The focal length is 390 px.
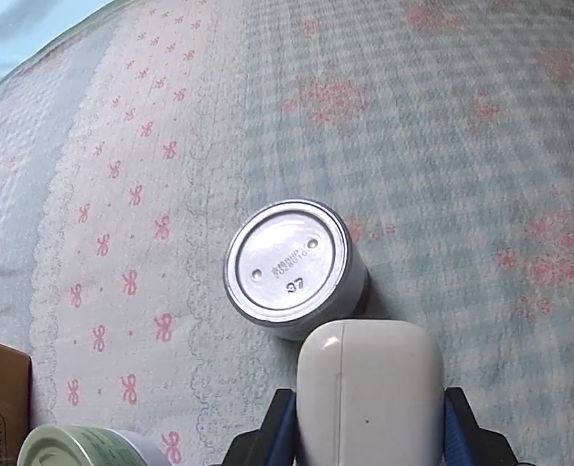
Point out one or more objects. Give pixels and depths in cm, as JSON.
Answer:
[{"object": "white earbud case", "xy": [368, 421], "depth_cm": 9.0}, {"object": "small silver-topped can", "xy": [292, 271], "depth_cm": 14.5}, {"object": "flowered bedcover", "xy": [556, 185], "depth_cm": 16.2}]

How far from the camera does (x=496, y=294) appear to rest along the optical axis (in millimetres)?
148

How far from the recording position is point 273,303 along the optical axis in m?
0.142

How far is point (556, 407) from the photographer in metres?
0.117

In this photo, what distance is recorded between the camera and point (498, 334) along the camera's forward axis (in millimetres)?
140

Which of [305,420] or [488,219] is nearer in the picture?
[305,420]

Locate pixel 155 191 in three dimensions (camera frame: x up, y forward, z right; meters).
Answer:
(0.029, 0.241, -0.085)

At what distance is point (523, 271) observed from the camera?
149 millimetres

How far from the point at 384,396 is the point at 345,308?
0.058m

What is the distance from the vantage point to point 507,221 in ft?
0.532

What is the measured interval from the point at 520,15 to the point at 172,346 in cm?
34.7

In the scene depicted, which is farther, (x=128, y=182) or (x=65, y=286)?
(x=128, y=182)

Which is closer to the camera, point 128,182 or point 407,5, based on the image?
point 128,182

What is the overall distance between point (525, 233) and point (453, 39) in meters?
0.165

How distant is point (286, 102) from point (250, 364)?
16.2 cm

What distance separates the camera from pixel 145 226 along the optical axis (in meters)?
0.230

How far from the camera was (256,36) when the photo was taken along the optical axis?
301 mm

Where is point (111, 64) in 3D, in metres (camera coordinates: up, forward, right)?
(0.188, 0.368, -0.196)
